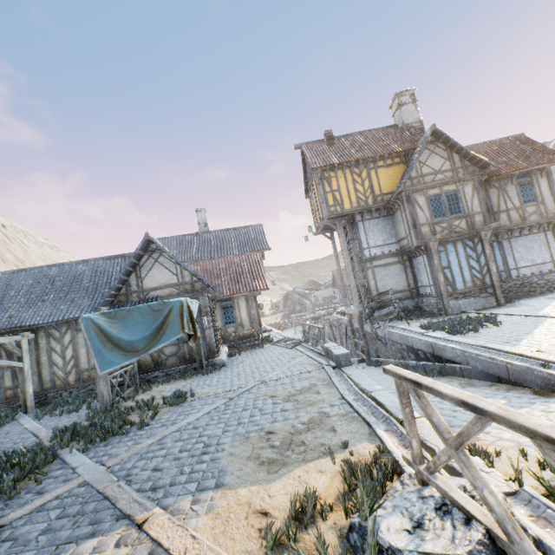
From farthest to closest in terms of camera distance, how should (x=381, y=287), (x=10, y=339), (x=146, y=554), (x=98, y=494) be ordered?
(x=381, y=287)
(x=10, y=339)
(x=98, y=494)
(x=146, y=554)

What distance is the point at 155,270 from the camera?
509 inches

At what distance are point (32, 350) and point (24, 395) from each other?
2.02 metres

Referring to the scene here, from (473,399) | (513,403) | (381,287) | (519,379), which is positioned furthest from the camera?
(381,287)

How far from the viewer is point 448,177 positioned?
15.1 m

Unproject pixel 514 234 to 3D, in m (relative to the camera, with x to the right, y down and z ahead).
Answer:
(13.88, -2.51, 16.23)

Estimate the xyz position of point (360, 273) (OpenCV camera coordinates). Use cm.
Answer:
(521, -25, 1747)

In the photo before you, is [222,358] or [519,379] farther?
[222,358]

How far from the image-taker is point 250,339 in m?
17.5

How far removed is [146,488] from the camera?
4168 mm

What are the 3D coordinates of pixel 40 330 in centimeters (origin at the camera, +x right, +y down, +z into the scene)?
(-1030, 232, 1205)

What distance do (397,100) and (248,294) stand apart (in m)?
16.6

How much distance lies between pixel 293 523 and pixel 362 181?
56.8 ft

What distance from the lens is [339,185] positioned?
56.4 ft

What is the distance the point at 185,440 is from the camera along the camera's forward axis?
5562 millimetres

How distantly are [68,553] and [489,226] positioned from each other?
57.7 feet

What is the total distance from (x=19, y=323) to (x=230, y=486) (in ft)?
42.1

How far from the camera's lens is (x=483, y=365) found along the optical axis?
704cm

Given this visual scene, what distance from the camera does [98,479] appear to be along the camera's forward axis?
4609 mm

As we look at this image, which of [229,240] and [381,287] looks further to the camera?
[229,240]

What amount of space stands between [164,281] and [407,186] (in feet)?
45.0

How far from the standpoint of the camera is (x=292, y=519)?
304 centimetres

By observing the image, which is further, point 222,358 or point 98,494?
point 222,358
